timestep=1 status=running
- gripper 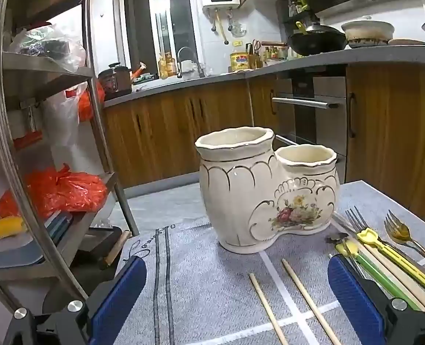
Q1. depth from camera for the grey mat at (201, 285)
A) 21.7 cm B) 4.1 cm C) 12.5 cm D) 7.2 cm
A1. A)

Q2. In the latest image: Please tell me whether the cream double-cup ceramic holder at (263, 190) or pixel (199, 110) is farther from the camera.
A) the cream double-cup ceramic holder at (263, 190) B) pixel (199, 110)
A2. B)

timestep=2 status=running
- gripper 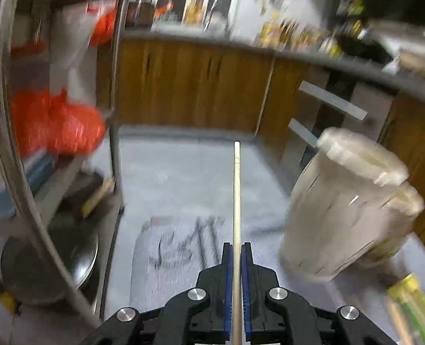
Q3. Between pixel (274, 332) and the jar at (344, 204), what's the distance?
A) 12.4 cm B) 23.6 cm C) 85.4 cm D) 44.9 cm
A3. A)

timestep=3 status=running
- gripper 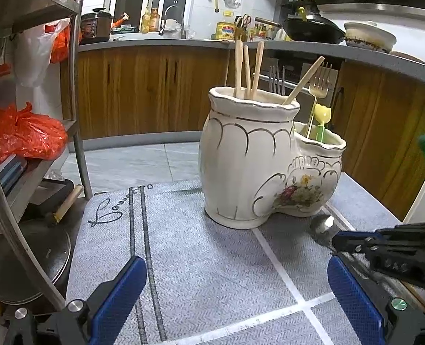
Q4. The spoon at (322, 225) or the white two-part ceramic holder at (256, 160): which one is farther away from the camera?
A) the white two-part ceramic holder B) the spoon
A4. B)

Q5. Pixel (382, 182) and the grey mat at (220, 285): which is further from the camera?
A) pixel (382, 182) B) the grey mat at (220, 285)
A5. A)

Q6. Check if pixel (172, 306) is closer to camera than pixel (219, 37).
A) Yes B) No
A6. A)

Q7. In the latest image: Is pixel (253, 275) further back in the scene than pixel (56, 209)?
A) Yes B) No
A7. B)

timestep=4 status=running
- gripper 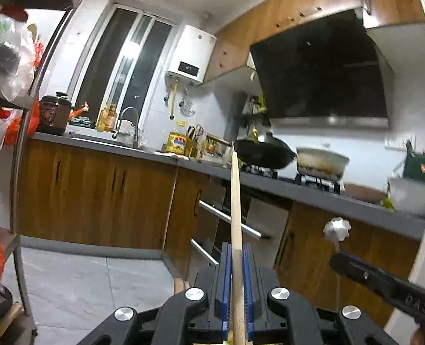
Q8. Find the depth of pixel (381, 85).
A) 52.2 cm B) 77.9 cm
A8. B)

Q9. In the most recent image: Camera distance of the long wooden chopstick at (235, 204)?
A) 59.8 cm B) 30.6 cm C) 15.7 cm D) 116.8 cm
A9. C)

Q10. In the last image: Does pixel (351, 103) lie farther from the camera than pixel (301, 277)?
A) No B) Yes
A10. B)

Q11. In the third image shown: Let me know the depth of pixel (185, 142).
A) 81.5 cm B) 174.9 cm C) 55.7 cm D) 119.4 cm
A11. B)

